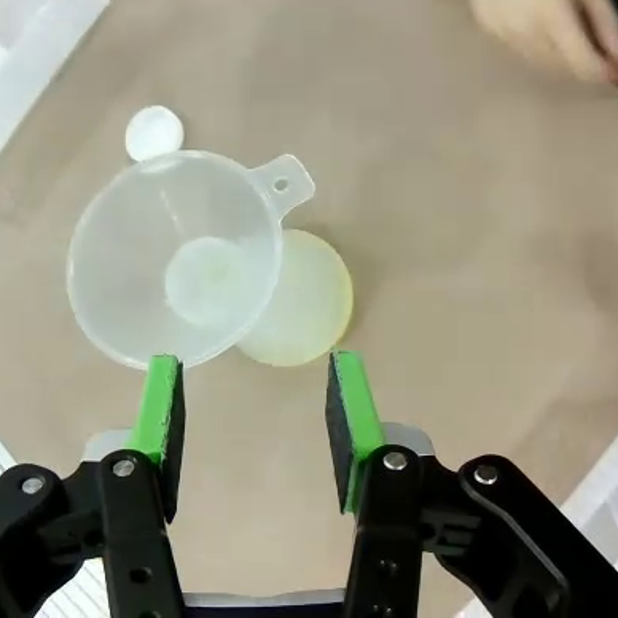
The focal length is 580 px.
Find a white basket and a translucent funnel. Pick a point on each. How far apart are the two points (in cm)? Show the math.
White basket: pixel (2, 16), depth ≈ 61.8 cm
Translucent funnel: pixel (176, 247), depth ≈ 29.8 cm
Offset across the image ≈ 36.5 cm
Depth offset = 61.8 − 29.8 = 32.0 cm
Total distance = √(offset across the image² + depth offset²) = √(36.5² + 32.0²) = 48.5 cm
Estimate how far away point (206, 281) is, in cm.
29.5
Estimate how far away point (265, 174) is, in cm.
24.7
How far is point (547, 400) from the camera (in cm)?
36.7
